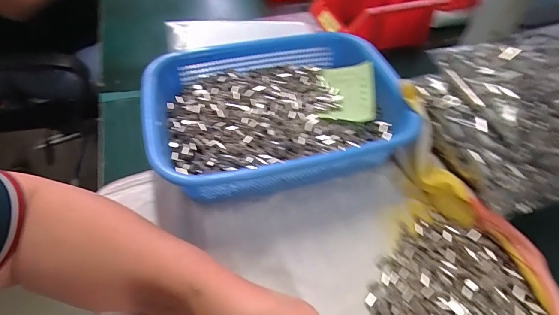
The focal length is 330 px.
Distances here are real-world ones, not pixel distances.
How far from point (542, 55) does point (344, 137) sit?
199 mm

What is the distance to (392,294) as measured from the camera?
302mm

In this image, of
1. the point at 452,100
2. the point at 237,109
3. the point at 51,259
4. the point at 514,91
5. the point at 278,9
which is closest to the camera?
the point at 51,259

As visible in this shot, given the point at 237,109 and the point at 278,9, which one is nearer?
the point at 237,109

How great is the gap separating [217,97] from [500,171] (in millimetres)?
304

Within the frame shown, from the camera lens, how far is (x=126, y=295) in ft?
0.838

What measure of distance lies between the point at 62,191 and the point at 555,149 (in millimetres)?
431

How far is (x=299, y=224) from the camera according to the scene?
0.342m

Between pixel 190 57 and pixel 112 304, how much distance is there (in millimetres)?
285

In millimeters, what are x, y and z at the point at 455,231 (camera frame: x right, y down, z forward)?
(178, 75, 332)

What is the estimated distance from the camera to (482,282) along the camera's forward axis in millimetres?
296

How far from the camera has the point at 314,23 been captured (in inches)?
22.36

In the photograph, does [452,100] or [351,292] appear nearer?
[351,292]

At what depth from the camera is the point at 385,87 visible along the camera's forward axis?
0.425 meters

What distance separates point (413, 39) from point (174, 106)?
1.211ft

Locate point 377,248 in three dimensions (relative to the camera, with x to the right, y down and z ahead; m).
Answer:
(0.098, 0.091, 0.328)

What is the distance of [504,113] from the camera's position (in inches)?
11.13

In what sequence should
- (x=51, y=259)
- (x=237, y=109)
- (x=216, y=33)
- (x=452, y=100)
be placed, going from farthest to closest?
(x=216, y=33) > (x=237, y=109) > (x=452, y=100) > (x=51, y=259)

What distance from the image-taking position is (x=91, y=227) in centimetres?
26.5

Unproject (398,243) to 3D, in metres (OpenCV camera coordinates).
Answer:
(0.121, 0.087, 0.333)

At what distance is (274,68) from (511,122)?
281mm

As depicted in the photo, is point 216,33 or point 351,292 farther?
point 216,33

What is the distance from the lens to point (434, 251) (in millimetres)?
318
